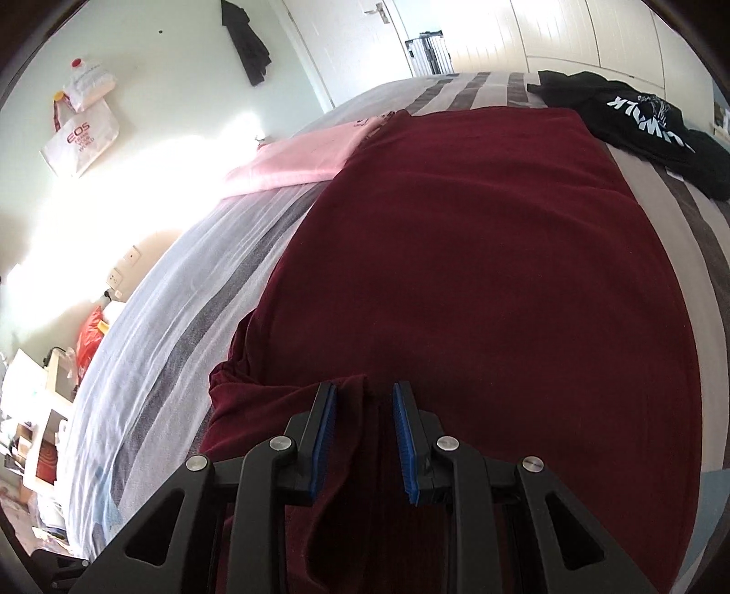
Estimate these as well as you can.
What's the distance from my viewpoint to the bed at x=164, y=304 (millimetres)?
Roughly 275 mm.
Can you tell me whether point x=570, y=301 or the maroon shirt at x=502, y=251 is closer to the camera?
Point x=570, y=301.
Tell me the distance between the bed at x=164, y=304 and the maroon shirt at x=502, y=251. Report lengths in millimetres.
Roughly 345 mm.
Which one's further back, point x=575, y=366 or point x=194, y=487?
Point x=575, y=366.
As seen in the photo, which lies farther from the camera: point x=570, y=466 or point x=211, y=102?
Point x=211, y=102.
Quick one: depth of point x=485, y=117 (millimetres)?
Roughly 284 mm.
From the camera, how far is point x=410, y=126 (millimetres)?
Roughly 320 mm.
